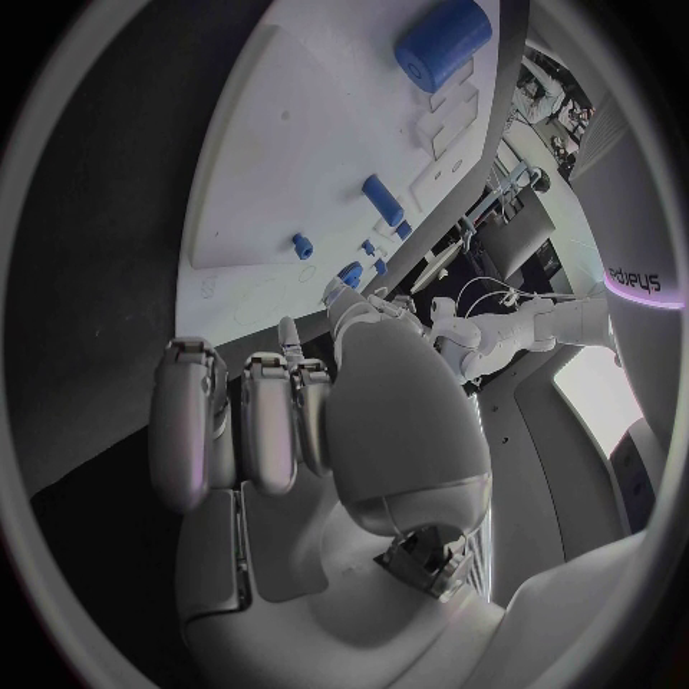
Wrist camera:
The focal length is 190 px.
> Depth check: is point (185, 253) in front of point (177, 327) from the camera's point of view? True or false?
True.
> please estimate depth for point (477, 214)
1.025 m.
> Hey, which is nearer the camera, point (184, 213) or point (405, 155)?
Point (184, 213).
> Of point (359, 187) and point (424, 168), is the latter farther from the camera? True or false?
True.
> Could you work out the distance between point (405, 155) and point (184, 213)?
0.191 m.
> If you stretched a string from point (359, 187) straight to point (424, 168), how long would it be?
0.128 m.
